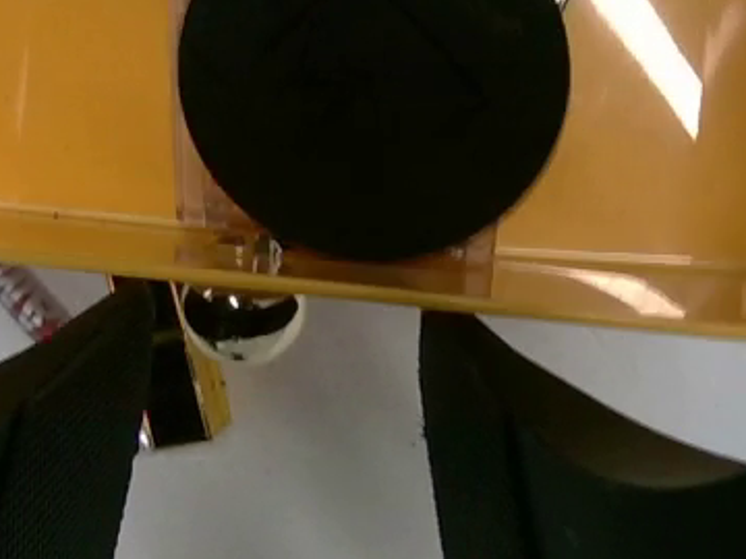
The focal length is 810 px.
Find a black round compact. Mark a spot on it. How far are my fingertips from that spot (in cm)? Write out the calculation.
Where the fingertips would meet: at (283, 297), depth ≈ 14.9 cm
Black round compact: at (374, 59), depth ≈ 11.9 cm
Ahead = object depth - fingertip depth = 11.9 - 14.9 = -3.0 cm
Right of the fingertips ≈ 1.5 cm
Down from the fingertips ≈ -3.8 cm
Straight-line distance = √(ahead² + right² + down²) = √((-3.0)² + 1.5² + (-3.8)²) = 5.1 cm
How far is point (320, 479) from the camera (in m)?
0.280
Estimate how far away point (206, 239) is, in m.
0.157
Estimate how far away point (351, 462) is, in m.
0.278
